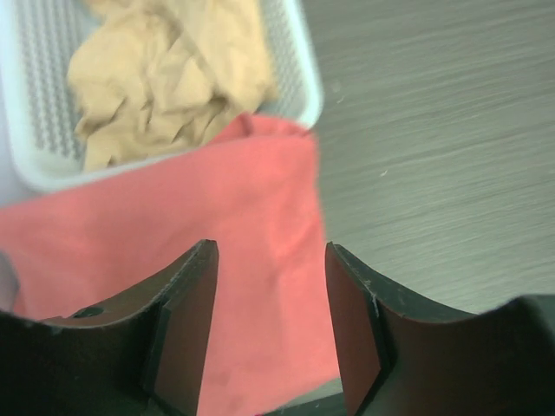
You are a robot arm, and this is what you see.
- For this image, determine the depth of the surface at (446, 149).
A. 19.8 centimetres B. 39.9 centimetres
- B
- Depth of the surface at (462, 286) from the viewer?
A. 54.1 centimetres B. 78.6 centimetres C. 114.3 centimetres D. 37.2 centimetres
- D
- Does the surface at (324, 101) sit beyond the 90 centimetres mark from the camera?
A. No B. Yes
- A
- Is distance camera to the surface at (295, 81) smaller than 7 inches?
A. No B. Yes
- A
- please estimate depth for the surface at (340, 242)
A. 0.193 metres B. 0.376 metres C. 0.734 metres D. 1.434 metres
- B
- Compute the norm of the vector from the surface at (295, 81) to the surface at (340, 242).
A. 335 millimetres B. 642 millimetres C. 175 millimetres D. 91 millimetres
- C
